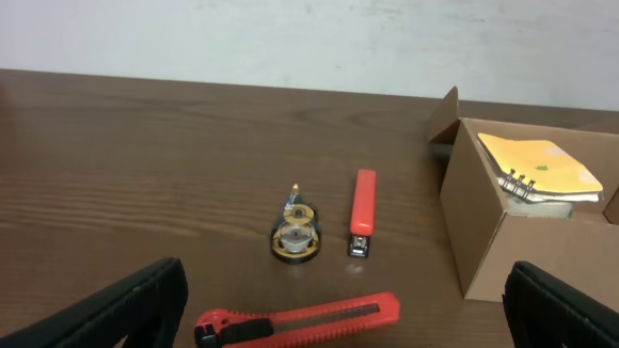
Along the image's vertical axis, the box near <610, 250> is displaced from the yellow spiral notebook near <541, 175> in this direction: down.
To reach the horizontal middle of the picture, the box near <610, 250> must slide left.
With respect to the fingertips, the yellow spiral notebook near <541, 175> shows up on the right side of the frame.
